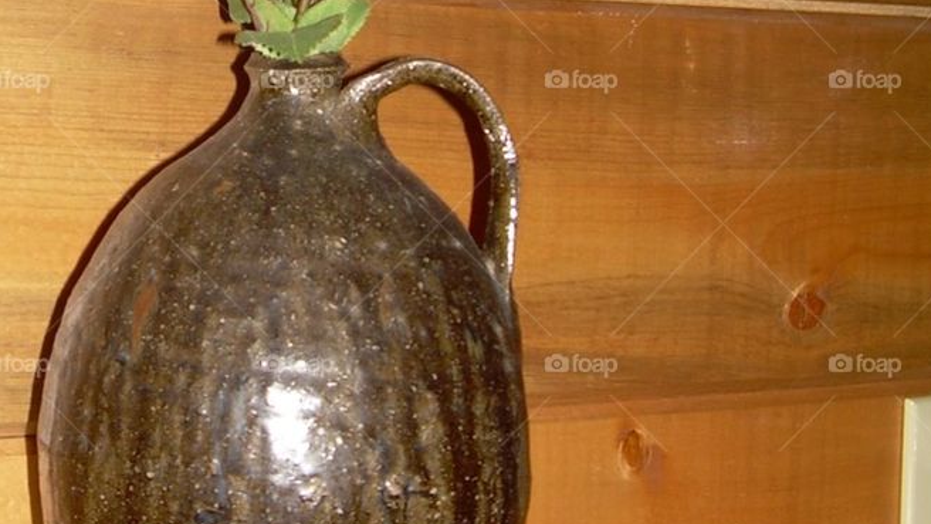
how far the brown glazed jug at (285, 487) from the jug handle at (488, 131) 0.21 m
Quick sanity check: the brown glazed jug more than 2.1 m out from the camera? Answer yes or no. no
I'm wondering how far point (20, 206) is from point (873, 479). 0.54 m
Could you estimate how far the jug handle is from the camera? 1.17 m
